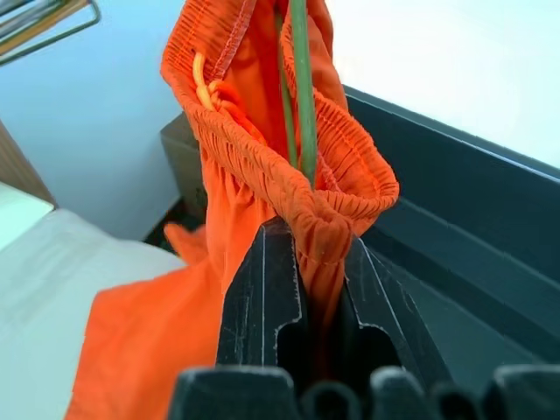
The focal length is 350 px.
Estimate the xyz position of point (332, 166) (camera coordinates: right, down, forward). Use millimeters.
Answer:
(17, -12, 100)

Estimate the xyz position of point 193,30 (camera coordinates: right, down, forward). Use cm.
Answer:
(-3.0, -6.5, 12.3)

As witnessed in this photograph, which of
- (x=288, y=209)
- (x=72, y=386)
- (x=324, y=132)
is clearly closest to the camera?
(x=288, y=209)

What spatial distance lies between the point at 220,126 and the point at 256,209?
0.03 meters

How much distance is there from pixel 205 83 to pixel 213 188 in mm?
38

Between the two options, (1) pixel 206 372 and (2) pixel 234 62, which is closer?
(1) pixel 206 372

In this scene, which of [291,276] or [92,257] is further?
[92,257]

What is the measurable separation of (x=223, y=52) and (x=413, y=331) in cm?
11.1

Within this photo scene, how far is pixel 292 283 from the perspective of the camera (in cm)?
6.2

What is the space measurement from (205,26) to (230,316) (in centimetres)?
10.7

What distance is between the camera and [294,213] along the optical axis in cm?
7.0

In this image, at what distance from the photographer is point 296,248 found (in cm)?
6.9

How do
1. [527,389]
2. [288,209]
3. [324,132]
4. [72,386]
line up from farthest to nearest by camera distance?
[72,386] > [324,132] > [288,209] > [527,389]

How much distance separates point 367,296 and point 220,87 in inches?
3.68

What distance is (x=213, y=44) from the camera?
0.409 ft

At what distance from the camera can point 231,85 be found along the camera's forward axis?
12.8 centimetres

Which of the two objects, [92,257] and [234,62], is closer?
[234,62]

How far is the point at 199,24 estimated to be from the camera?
12.3cm

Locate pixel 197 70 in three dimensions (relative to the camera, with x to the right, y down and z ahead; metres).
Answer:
(-0.027, -0.049, 0.120)

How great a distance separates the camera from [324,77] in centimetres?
10.9

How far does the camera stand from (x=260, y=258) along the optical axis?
68 millimetres

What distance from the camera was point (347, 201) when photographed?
0.260ft

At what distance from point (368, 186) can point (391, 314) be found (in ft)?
0.14
